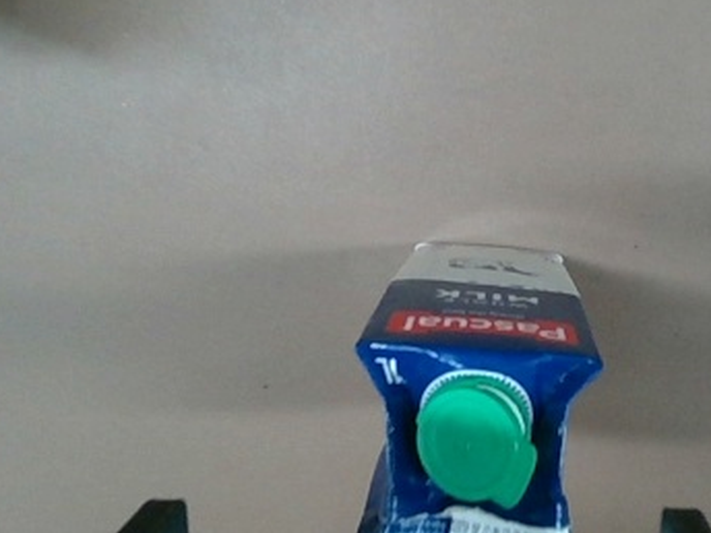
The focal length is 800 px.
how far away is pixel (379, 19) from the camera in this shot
About 39.3 centimetres.
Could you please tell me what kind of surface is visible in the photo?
A plain greyish-beige surface
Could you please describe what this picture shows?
A blue Pascual milk carton with a green cap stands on a plain greyish-beige surface, seen from above, with two dark gripper tips at the bottom edge.
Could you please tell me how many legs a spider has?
Eight legs
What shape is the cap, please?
Round, with a small protruding tab
